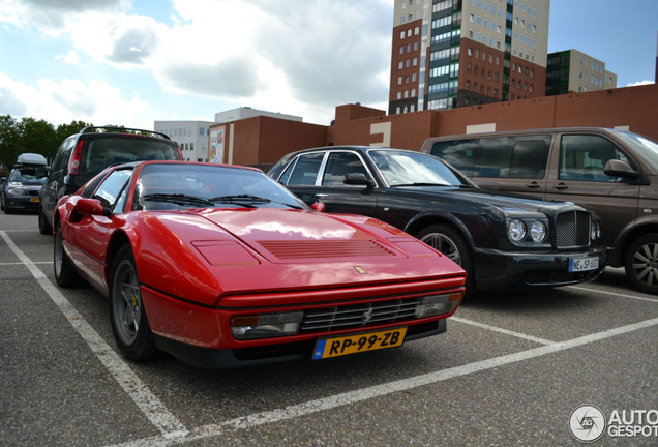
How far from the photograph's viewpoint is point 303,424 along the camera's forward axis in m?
2.18

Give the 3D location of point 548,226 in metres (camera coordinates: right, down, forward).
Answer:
(1.94, 0.02, 4.51)

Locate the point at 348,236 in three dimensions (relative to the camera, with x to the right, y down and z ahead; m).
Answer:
(0.11, 0.07, 2.96)

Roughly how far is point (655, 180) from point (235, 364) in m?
5.46

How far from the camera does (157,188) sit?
3.37 m

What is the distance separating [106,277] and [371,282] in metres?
1.75

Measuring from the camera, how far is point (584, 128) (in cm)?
648

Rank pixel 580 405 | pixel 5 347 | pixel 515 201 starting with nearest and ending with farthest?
1. pixel 580 405
2. pixel 5 347
3. pixel 515 201

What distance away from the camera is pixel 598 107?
26.8 m

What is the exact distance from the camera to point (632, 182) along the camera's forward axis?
5867mm

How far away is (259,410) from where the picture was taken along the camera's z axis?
2.31 m

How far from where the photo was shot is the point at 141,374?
106 inches

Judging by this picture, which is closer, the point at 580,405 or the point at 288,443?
the point at 288,443

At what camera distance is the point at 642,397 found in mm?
2623

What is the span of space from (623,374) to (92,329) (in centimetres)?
335

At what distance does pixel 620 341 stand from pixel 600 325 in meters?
0.49

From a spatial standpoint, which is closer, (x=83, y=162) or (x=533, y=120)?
(x=83, y=162)

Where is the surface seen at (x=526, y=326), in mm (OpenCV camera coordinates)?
(1551, 810, 4031)

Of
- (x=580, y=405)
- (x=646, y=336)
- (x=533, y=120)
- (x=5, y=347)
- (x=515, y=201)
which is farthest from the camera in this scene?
(x=533, y=120)

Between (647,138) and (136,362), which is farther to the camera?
(647,138)

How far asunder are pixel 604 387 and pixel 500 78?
7822cm

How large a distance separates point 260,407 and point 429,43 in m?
76.9

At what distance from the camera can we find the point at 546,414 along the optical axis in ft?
7.84
